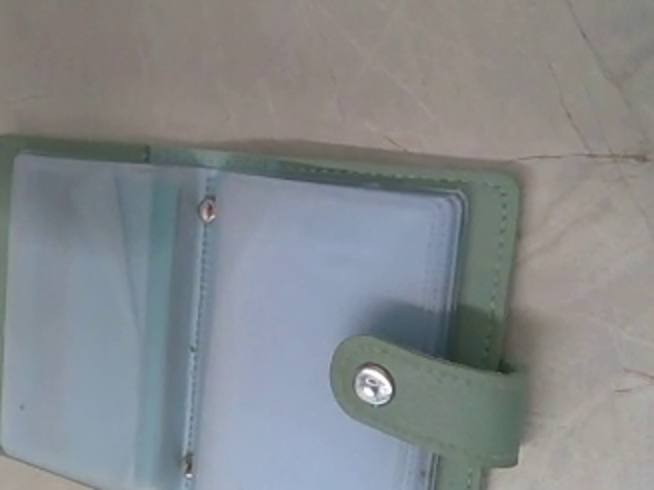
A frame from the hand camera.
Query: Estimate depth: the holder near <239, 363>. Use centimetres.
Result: 20.1 cm.
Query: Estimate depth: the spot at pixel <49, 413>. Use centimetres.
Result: 23.6 cm.
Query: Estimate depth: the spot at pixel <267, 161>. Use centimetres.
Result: 19.9 cm.
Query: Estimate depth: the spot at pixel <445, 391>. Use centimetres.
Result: 17.4 cm.
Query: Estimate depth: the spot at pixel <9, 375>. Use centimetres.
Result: 24.3 cm.
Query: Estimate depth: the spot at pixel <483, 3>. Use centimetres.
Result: 18.1 cm.
